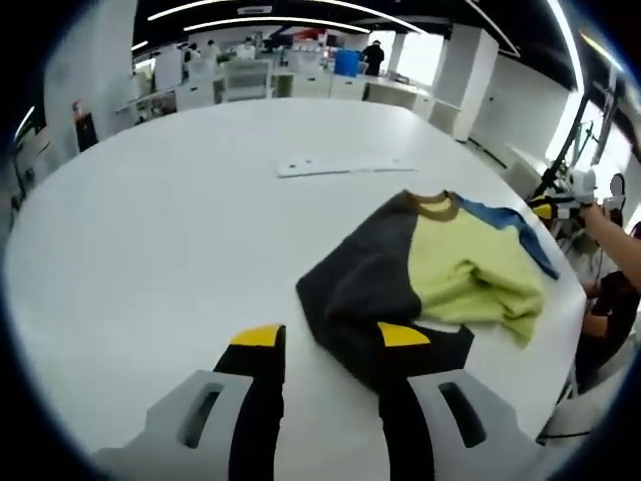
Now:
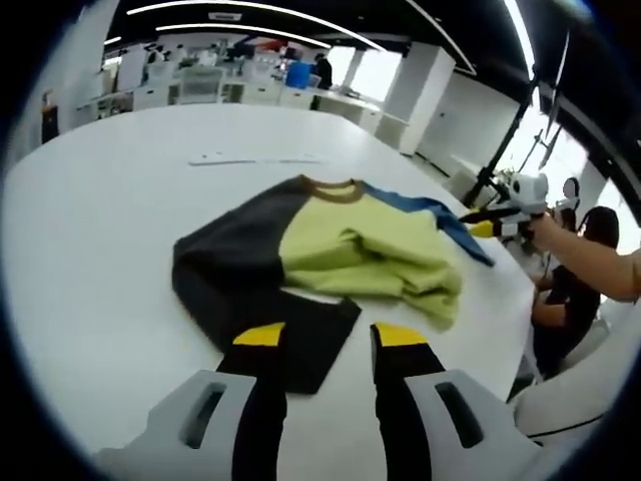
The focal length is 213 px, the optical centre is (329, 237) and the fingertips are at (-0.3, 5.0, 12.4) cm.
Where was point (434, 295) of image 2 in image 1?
[523, 317]
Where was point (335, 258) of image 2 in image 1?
[455, 289]
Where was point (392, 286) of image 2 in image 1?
[496, 312]
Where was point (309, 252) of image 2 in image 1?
[440, 287]
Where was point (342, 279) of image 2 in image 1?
[460, 308]
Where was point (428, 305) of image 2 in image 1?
[517, 326]
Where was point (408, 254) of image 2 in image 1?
[510, 282]
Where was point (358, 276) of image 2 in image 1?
[470, 303]
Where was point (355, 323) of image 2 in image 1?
[469, 348]
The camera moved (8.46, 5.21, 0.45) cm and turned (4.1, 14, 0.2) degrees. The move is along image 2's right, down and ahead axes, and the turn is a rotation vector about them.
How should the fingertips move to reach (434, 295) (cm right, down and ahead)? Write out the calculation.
In image 1: (523, 317)
Lens distortion: too large to triangulate
Estimated depth ≈ 21.8 cm
Right of the camera ≈ 12.1 cm
Down from the camera ≈ 6.7 cm
Offset = (right, down, depth) - fingertips = (12.1, 6.7, 21.8) - (-0.3, 5.0, 12.4) = (12.4, 1.7, 9.4) cm
Would the fingertips close on that exact spot? no
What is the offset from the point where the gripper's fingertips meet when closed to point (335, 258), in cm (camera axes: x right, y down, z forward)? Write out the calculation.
In image 1: (455, 289)
Lens distortion: too large to triangulate
Estimated depth ≈ 22.2 cm
Right of the camera = (x - centre x) * depth / focal length = (335 - 329) * 22.2 / 213 = 0.6 cm
Down from the camera = (y - centre y) * depth / focal length = (258 - 237) * 22.2 / 213 = 2.2 cm
Offset = (right, down, depth) - fingertips = (0.6, 2.2, 22.2) - (-0.3, 5.0, 12.4) = (0.9, -2.8, 9.8) cm
Would the fingertips close on that exact spot? no
